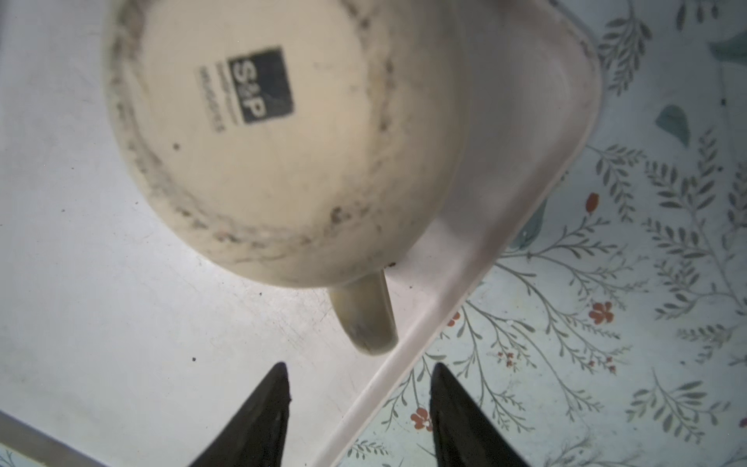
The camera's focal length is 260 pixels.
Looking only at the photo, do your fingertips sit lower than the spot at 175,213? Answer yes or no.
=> Yes.
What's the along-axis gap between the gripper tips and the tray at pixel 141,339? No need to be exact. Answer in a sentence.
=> Projected onto the approach axis, the distance from the fingertips to the tray at pixel 141,339 comes to 5 centimeters.
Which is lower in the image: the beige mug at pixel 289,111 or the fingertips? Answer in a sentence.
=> In the image, the fingertips appear lower than the beige mug at pixel 289,111.
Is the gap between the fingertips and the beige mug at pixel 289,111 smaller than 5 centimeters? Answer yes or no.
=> no
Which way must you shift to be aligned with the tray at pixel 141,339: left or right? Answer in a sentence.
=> For alignment with the tray at pixel 141,339, the direction of travel is left.
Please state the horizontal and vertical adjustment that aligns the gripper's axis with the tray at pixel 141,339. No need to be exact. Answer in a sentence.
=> Move the gripper 14 centimeters to the left and 4 centimeters down.
